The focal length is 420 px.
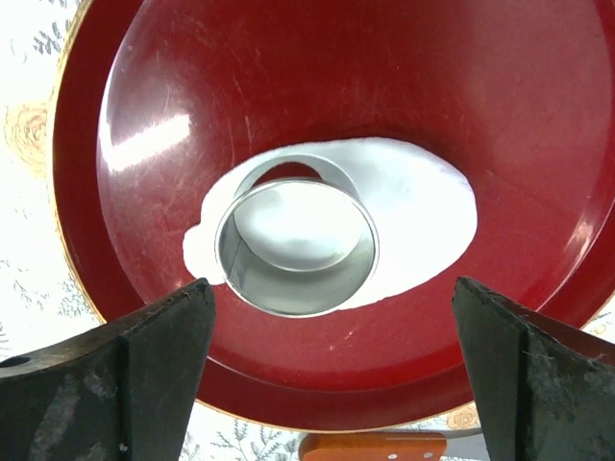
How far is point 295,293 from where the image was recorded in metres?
0.21

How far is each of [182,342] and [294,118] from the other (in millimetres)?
116

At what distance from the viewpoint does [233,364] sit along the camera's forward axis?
26.0cm

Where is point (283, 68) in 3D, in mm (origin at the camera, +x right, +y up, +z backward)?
(-10, 71, -184)

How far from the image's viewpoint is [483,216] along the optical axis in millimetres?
230

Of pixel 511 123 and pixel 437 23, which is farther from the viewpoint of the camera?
pixel 511 123

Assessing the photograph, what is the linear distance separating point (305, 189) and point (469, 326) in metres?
0.10

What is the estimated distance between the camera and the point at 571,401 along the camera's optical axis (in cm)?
7.1

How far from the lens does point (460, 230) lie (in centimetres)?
20.4

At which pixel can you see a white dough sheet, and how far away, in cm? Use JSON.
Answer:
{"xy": [425, 216], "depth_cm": 20.0}

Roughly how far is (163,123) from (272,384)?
0.17 m

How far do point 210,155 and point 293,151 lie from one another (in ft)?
0.13

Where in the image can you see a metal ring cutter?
[297, 289]

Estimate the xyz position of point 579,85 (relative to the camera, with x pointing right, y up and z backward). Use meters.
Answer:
(0.138, 0.073, -0.200)

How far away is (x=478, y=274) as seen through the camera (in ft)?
0.82

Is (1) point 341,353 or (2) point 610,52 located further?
(1) point 341,353

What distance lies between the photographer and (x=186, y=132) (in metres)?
0.19

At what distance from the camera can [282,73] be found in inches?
7.28

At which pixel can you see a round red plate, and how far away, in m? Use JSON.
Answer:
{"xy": [520, 115], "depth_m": 0.204}

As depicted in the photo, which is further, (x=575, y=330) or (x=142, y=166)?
(x=142, y=166)
